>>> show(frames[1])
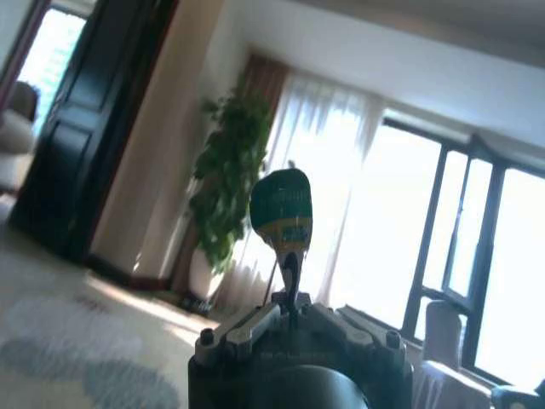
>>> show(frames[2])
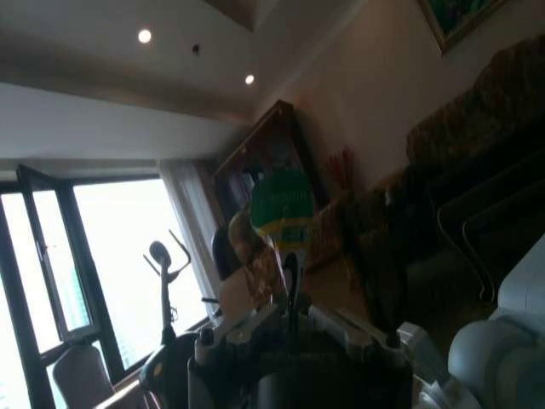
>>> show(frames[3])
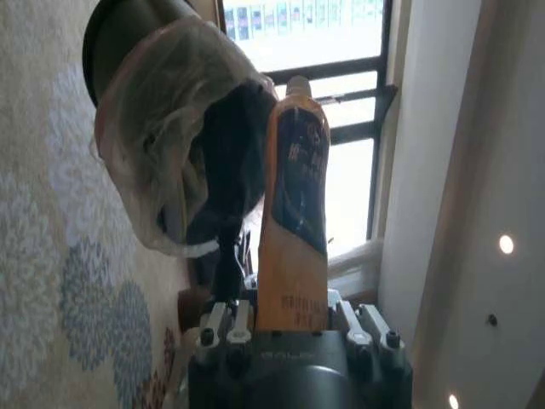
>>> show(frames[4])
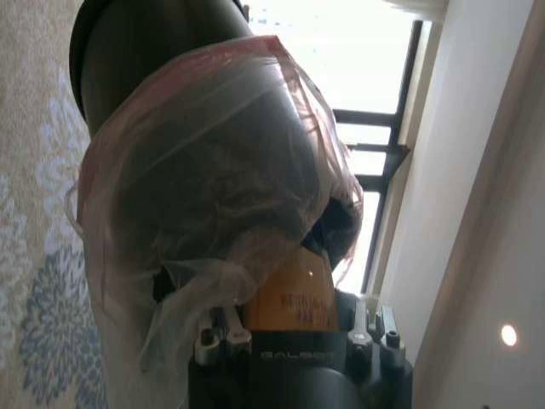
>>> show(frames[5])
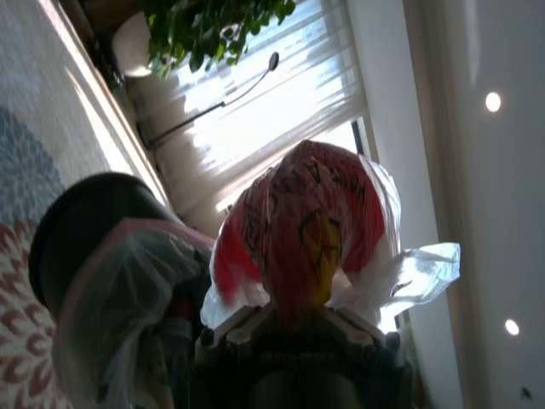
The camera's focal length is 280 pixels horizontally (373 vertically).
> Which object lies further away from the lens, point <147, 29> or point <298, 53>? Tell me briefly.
Point <298, 53> is more distant.
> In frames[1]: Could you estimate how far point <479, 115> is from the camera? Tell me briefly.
Maybe 2.80 meters.
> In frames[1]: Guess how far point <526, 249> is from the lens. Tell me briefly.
About 2.87 meters.
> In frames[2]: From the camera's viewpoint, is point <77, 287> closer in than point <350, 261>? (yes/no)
no
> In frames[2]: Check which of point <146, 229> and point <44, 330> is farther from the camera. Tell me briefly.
It would be point <146, 229>.
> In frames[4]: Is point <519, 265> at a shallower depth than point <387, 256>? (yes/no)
yes
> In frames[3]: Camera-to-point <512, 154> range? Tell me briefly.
I'd say 1.98 meters.
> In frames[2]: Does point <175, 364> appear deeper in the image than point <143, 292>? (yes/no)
no
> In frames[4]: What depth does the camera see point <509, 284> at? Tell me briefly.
Maybe 2.03 meters.
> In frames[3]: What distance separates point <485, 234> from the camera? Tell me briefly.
Maybe 2.27 meters.
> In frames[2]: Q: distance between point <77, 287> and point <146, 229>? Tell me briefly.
About 1.02 meters, straight-line.
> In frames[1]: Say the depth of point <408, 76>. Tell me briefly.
Point <408, 76> sits about 2.77 meters away.
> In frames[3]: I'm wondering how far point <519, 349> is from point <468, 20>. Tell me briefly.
It's about 1.89 meters.
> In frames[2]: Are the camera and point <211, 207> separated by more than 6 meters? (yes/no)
no
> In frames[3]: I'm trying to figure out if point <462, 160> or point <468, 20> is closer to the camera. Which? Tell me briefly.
Point <468, 20> is nearer the lens.
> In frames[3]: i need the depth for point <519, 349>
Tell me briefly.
I'd say 2.08 meters.
